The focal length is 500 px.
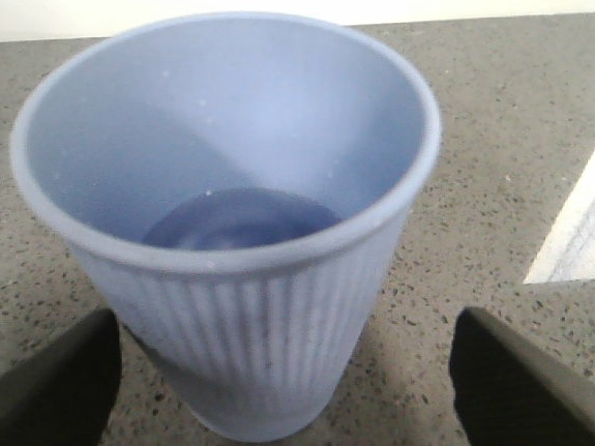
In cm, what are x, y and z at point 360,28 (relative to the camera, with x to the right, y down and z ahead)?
(4.3, -13.2, 34.2)

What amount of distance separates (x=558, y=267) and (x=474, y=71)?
15.1 centimetres

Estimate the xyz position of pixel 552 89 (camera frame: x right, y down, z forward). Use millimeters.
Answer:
(150, -79, 299)

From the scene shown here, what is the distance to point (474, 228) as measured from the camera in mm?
224

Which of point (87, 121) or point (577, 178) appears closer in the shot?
point (87, 121)

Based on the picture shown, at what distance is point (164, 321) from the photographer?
8.9 cm

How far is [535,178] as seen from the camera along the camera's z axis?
247mm

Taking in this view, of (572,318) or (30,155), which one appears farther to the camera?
(572,318)

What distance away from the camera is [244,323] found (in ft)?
0.286

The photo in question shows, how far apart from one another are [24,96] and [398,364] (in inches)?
10.07

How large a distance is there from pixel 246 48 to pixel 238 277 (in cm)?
7.3

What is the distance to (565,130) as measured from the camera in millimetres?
273

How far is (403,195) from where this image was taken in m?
0.084

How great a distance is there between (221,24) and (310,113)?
0.103ft

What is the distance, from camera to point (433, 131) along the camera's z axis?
9.7cm

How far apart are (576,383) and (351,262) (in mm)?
41

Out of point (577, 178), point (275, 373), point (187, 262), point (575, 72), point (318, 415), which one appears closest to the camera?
point (187, 262)

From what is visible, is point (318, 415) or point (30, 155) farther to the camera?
point (318, 415)

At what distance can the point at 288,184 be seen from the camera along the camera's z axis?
0.152 metres

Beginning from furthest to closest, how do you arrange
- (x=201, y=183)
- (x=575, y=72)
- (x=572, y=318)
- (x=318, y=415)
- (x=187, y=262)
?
(x=575, y=72) → (x=572, y=318) → (x=318, y=415) → (x=201, y=183) → (x=187, y=262)

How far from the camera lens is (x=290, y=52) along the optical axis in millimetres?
126

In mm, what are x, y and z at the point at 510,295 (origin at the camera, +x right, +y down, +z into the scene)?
(83, 28, 200)
